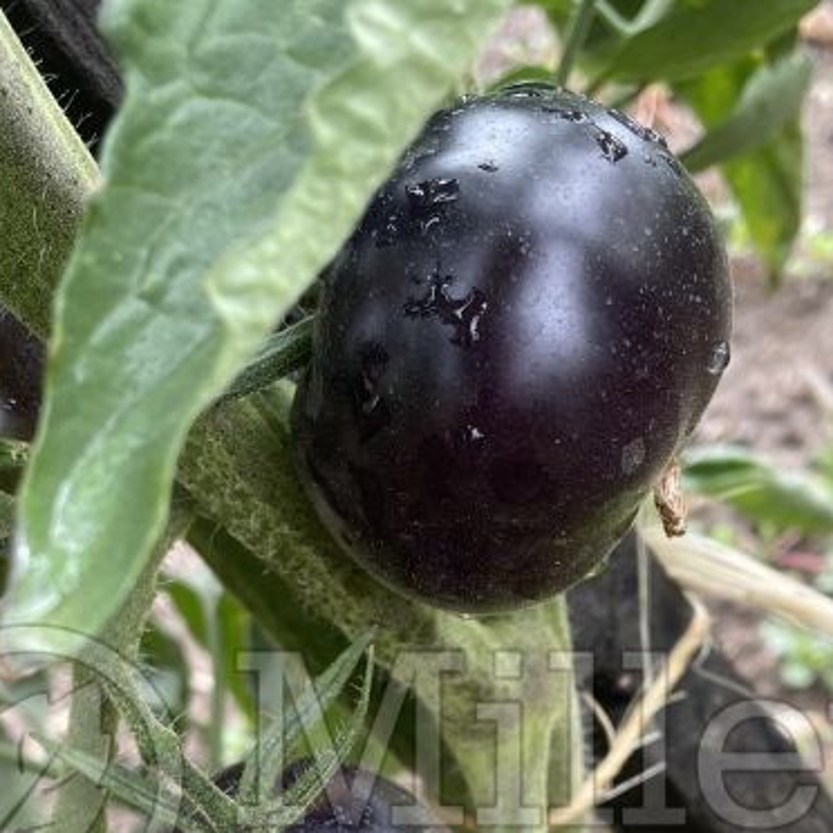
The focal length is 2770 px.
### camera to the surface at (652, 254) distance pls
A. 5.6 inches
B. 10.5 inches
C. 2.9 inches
B. 10.5 inches

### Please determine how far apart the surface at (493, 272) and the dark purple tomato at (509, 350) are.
0.3 inches

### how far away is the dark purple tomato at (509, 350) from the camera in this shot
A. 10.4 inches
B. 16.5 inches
A. 10.4 inches

